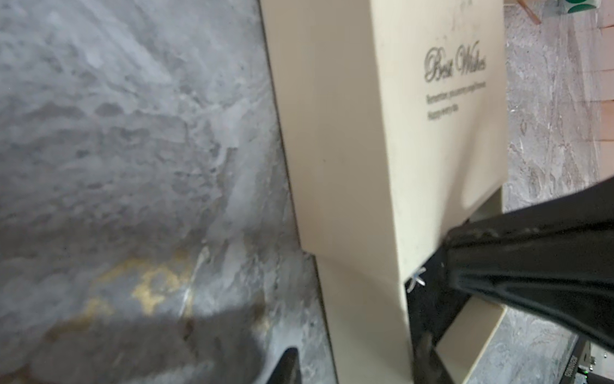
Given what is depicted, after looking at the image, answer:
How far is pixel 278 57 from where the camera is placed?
0.302 feet

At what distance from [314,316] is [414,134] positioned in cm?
6.2

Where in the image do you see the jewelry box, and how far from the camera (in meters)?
(381, 88), 0.072 meters

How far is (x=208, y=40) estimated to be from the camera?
0.085 m

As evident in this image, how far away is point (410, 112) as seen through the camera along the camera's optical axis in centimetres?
8.0

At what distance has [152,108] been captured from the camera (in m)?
0.079

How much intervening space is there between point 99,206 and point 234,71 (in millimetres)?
39

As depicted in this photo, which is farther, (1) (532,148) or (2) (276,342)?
(1) (532,148)

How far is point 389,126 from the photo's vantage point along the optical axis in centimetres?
7.5

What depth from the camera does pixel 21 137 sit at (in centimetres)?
6.7

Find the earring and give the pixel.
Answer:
[415, 279]

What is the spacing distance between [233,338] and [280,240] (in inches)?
0.97

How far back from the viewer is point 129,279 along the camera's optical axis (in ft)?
0.264

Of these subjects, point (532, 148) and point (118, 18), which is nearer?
point (118, 18)

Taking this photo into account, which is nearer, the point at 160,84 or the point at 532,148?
the point at 160,84

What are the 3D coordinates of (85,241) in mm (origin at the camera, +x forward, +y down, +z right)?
(75, 8, -40)

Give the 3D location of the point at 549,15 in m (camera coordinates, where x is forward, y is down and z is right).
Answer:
(0.276, -0.141, 0.208)

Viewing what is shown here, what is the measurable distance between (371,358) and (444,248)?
0.035 metres

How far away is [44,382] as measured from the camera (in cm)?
7.3
